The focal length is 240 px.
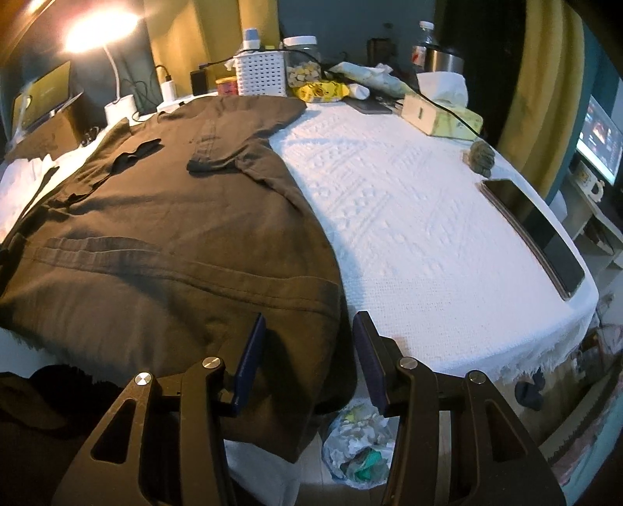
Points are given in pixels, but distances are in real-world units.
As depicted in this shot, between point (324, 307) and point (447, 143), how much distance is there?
32.7 cm

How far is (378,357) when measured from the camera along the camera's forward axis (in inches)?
3.06

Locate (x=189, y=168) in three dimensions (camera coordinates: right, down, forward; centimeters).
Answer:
(-12.7, -9.1, 22.2)

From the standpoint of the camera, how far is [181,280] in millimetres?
131

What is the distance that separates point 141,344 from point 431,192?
0.26m

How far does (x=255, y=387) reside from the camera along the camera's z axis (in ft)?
0.33

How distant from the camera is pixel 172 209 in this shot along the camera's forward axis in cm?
18.5

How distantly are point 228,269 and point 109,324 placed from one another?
93 millimetres

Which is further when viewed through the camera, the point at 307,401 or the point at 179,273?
the point at 179,273

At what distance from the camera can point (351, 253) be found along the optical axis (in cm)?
15.7

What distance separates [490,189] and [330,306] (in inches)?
8.79

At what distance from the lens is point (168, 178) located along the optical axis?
22.0 cm

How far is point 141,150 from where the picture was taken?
0.26 m

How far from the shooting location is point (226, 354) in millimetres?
79

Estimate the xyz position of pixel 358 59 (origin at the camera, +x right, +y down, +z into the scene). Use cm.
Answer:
(15.7, -62.3, 57.0)

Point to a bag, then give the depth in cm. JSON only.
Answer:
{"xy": [358, 448], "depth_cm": 33.3}

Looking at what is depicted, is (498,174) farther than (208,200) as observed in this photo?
Yes

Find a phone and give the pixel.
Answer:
(534, 230)
